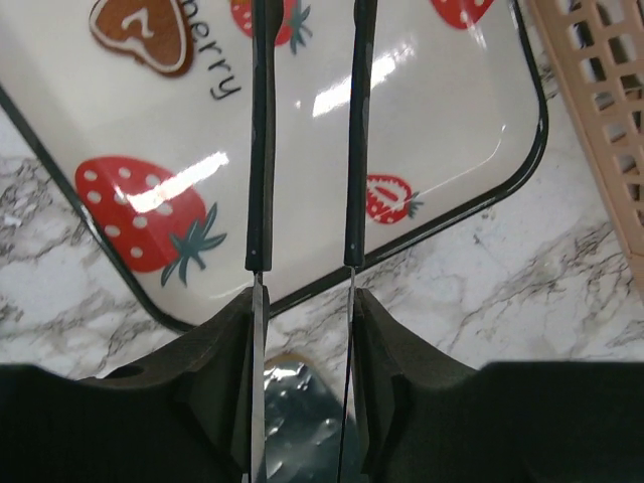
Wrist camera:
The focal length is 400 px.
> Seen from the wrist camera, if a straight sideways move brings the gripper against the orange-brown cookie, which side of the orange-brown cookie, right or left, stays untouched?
left
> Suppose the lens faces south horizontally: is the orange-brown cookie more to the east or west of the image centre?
east
